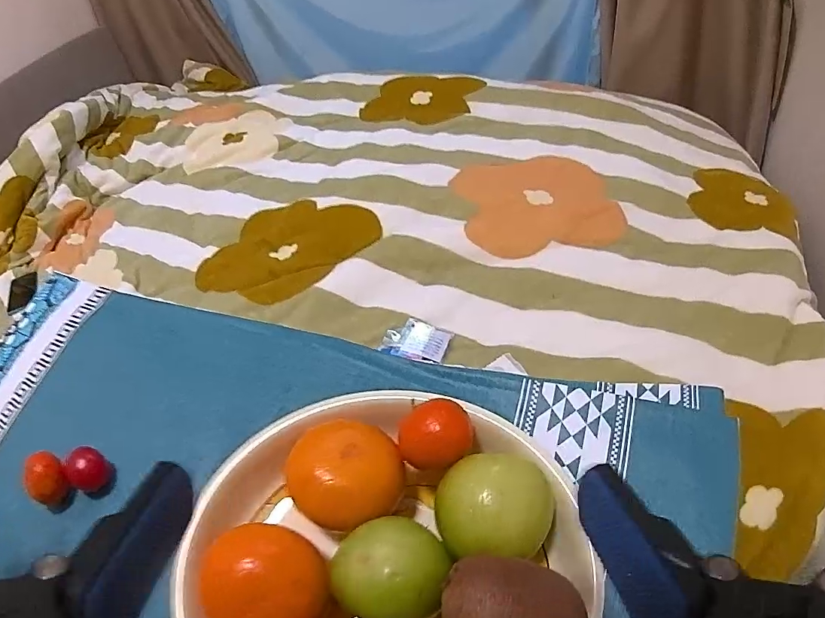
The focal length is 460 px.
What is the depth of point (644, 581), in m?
0.069
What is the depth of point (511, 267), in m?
0.582
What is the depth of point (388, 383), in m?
0.280
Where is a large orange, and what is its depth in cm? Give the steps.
Location: (344, 473)
Edges: (291, 495), (397, 450)
Span in the image = √((397 - 291)² + (495 - 450)²) = 115 px
Actual span ≈ 5.3 cm
Distance = focal length · actual span / span in the image = 460 · 5.3 / 115 = 21.2 cm
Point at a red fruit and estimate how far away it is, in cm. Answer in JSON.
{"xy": [85, 466], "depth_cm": 24.1}
